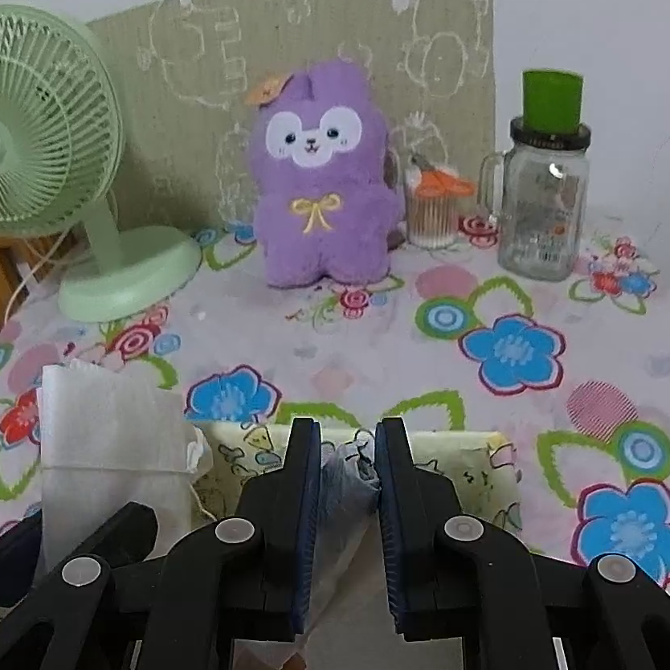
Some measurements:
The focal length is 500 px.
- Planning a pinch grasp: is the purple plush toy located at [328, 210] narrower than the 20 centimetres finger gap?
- Yes
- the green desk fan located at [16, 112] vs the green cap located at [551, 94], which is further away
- The green cap
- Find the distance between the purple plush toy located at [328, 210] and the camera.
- 44 centimetres
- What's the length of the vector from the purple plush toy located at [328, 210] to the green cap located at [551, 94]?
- 22 centimetres
